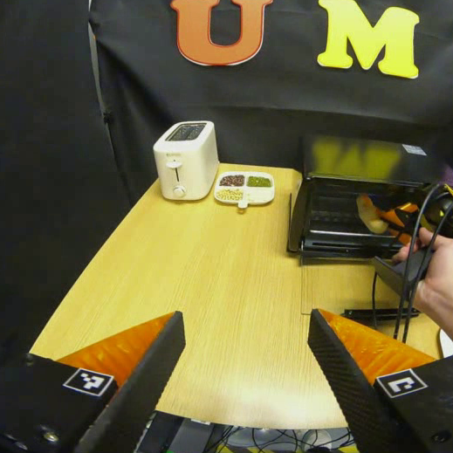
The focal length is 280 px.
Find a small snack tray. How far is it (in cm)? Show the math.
Pixel: (243, 187)
Edges: (214, 189), (274, 189)
Apparent size = 274 - 214 = 60 px
Real size ≈ 14.4 cm
Distance = focal length × real size / apparent size = 280 × 14.4 / 60 = 67.2 cm
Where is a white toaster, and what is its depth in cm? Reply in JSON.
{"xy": [184, 147], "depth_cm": 56.4}
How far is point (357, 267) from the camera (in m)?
0.472
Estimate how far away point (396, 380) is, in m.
0.065
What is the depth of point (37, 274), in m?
0.599
